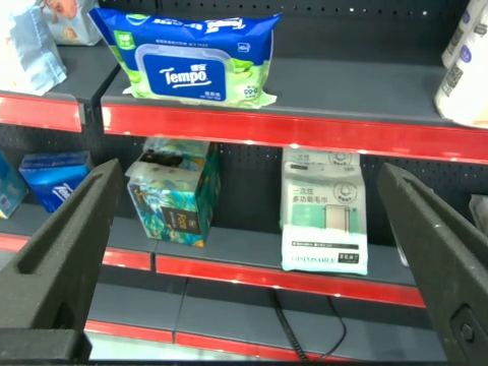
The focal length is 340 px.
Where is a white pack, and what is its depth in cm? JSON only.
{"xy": [323, 188], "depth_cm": 69.3}
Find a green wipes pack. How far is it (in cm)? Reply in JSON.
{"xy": [194, 62], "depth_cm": 35.4}
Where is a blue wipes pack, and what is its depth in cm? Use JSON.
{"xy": [55, 172], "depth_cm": 67.9}
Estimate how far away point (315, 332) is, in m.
0.92
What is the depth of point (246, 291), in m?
0.98
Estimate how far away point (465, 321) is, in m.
0.08
